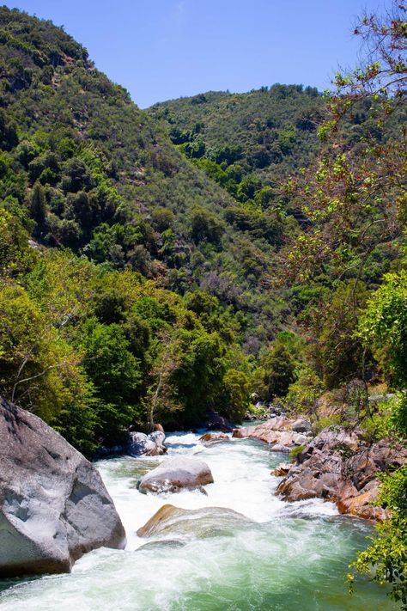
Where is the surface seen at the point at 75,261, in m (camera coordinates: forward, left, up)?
(54.19, 13.84, 4.72)

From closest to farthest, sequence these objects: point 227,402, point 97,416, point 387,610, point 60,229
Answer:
point 387,610
point 97,416
point 227,402
point 60,229

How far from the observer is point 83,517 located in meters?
13.2

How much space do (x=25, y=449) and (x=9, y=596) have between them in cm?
347

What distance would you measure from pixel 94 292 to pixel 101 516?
26.0 m

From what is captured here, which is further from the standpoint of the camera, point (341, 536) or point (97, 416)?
point (97, 416)

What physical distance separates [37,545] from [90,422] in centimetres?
1403

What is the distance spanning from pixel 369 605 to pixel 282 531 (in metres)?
5.14

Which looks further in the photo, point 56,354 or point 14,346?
point 56,354

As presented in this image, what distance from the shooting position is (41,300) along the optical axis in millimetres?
31438

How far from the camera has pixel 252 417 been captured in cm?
5809

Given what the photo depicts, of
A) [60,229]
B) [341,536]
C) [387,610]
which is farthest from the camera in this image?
[60,229]

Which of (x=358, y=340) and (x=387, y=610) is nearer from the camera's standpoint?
(x=358, y=340)

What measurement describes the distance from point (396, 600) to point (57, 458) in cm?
924

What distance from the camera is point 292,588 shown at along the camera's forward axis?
37.1 ft

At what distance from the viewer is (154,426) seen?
35.6 metres

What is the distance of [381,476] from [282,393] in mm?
60815

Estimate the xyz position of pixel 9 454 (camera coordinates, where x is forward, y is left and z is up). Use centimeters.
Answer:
(1213, 469, -359)

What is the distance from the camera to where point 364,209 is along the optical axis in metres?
8.12

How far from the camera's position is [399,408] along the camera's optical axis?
7414 mm

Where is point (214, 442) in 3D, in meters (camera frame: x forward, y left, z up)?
(34.78, -0.74, -9.51)

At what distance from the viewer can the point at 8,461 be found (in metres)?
12.0

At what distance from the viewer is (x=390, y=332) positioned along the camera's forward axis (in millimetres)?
7168
